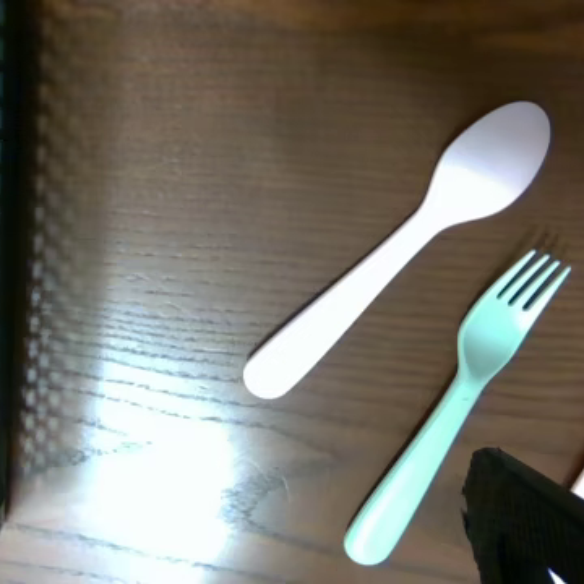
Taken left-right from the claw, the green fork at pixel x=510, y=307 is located 0.115m to the right.
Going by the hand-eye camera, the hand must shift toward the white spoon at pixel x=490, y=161 up.
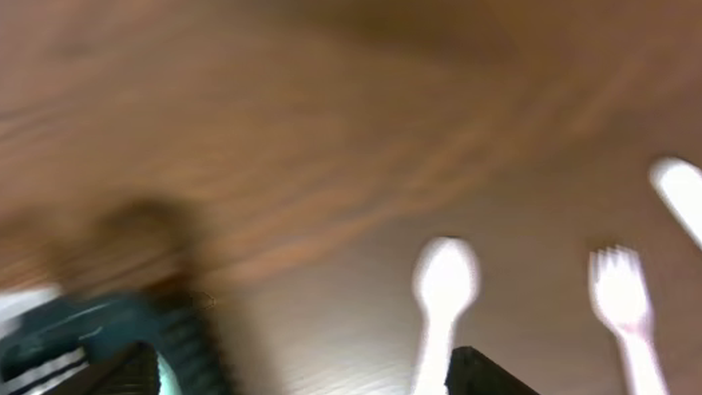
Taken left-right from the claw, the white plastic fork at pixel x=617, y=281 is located 0.205m to the right.
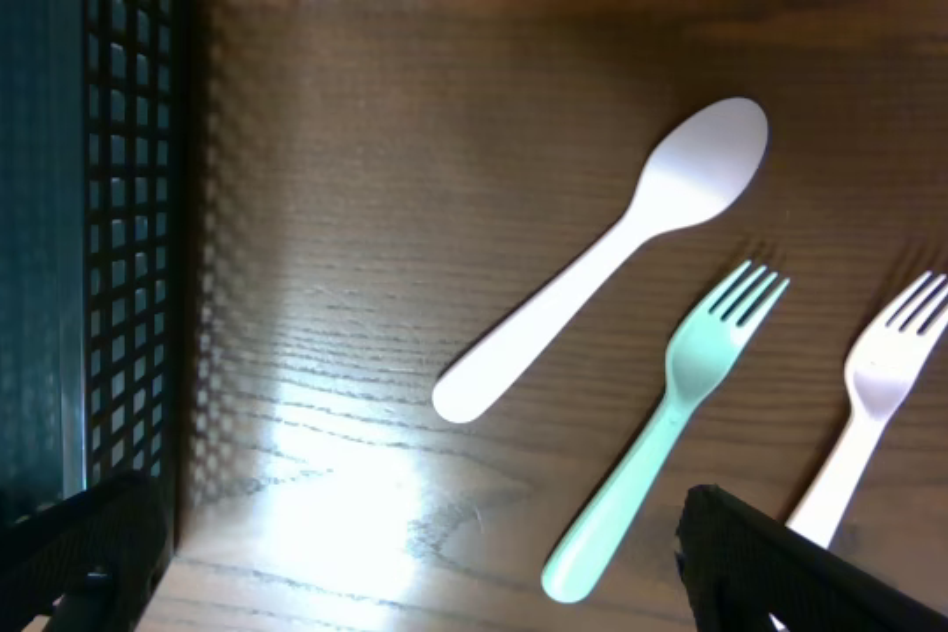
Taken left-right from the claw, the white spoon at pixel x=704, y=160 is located 0.102m to the right.
